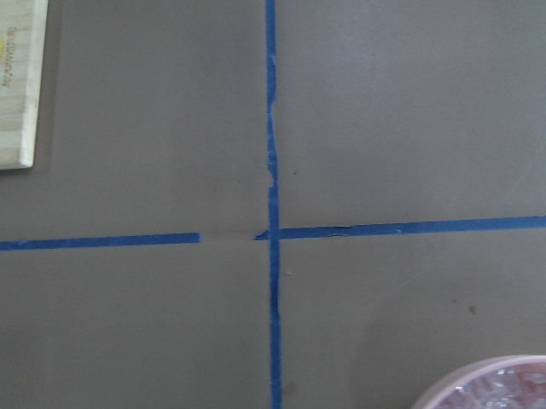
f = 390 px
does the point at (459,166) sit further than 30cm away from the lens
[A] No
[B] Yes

B

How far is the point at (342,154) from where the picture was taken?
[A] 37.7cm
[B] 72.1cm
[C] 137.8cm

A

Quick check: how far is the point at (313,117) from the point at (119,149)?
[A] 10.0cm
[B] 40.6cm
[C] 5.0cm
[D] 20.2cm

D

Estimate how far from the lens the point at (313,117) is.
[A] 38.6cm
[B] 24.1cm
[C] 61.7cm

A

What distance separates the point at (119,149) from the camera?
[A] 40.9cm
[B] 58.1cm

A

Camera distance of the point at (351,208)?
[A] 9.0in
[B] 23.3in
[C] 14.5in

C

